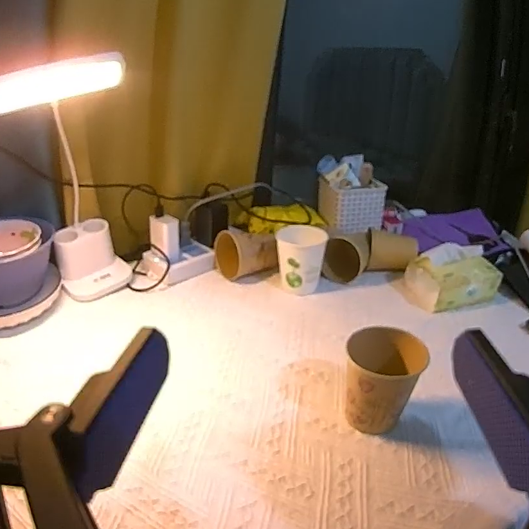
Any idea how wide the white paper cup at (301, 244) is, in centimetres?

6.0 centimetres

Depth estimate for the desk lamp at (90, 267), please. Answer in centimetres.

49.7 centimetres

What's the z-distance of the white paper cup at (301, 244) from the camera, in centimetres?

55.9 centimetres

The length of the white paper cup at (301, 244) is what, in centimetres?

9.8 centimetres

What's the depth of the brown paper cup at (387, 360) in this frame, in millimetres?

355 millimetres

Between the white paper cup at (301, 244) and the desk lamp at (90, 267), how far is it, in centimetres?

30.6 centimetres

